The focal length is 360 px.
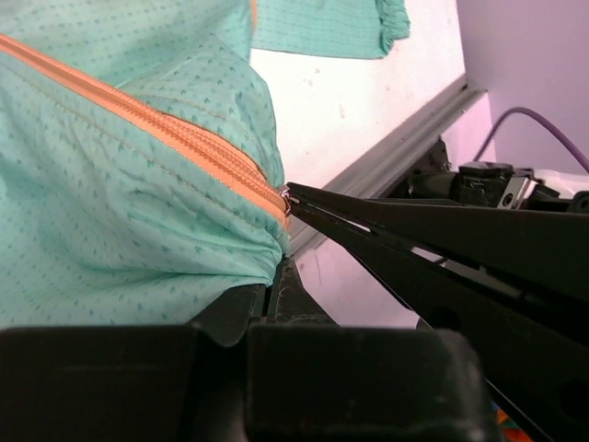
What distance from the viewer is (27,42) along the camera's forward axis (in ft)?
0.61

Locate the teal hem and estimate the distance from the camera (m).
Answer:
(138, 203), 0.129 m

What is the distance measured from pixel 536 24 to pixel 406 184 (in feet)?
1.09

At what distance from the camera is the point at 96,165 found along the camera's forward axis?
0.14 m

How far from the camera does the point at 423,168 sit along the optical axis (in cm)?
49.4

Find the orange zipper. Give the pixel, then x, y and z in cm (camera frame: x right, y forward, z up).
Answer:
(184, 143), at (-3.5, 12.4, 2.8)

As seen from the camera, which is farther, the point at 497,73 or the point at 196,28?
the point at 497,73

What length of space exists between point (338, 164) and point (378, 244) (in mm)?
282

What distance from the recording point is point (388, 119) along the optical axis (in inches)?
17.36

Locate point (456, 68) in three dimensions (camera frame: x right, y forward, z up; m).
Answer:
(0.258, 0.546, 0.238)

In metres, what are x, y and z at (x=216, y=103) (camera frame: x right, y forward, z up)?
(-0.027, 0.138, 0.046)

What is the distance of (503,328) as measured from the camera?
0.09m

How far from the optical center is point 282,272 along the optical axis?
0.12 meters

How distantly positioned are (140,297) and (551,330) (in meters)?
0.13

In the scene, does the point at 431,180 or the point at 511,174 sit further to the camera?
the point at 431,180

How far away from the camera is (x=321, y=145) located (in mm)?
367

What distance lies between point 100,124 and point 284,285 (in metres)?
0.10

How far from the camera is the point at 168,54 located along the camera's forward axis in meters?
0.23

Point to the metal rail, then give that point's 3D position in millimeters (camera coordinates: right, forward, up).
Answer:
[386,157], at (123, 448, 84)

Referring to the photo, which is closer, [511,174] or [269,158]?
[269,158]
